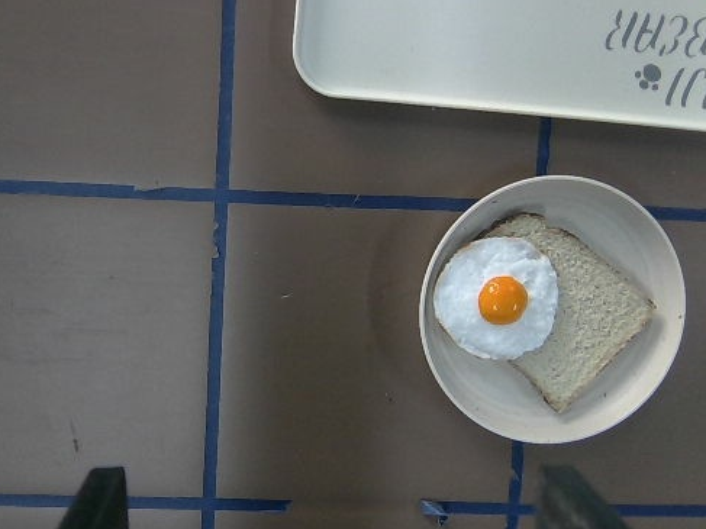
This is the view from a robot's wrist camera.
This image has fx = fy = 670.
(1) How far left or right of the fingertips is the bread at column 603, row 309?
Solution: Maybe 23.3 cm to the right.
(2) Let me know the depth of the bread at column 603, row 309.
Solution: Around 50.0 cm.
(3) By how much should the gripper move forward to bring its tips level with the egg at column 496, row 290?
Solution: About 32.2 cm.
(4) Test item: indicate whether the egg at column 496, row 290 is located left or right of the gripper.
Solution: I'm going with right.
